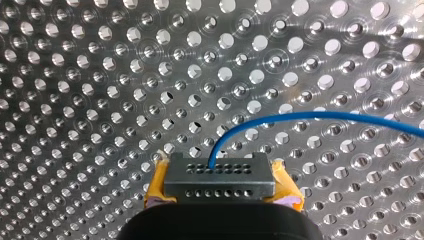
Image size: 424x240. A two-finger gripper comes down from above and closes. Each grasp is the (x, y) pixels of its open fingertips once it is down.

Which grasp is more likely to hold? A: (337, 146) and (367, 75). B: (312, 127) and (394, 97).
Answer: A

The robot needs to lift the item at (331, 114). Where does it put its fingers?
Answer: [[315, 133], [327, 87]]

